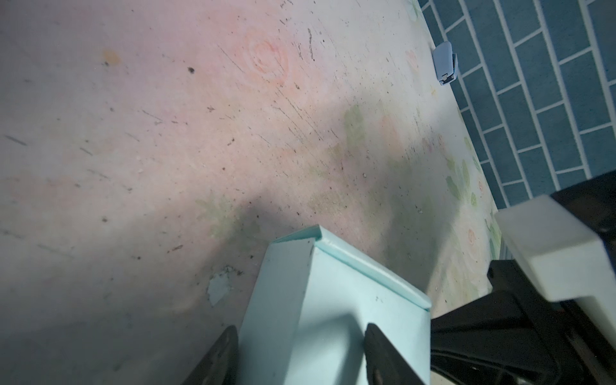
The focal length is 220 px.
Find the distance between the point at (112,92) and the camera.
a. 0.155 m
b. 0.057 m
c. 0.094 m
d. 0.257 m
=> c
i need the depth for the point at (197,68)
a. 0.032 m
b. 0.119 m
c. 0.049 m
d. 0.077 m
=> b
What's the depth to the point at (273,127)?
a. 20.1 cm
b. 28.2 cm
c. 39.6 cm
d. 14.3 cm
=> d
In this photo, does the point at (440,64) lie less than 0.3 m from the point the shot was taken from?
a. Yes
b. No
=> b
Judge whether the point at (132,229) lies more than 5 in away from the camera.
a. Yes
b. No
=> b
